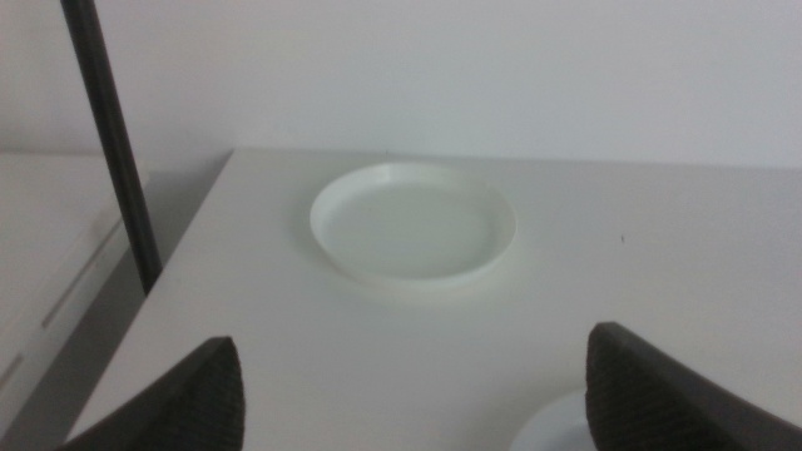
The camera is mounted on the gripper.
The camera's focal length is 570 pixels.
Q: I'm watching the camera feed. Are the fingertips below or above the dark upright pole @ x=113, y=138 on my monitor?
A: below
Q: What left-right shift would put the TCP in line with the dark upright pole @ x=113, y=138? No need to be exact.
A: 0.20 m to the left
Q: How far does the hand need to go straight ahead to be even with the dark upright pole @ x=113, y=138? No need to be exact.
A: about 0.30 m
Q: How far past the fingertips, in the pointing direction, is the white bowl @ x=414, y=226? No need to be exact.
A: about 0.40 m
